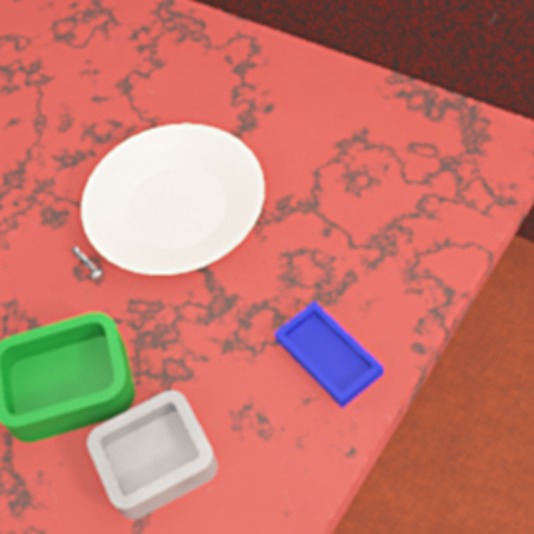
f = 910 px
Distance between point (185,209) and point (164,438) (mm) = 215
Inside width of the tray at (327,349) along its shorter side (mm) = 32
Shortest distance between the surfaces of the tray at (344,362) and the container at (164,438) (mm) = 88
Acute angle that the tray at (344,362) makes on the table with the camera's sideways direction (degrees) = 50
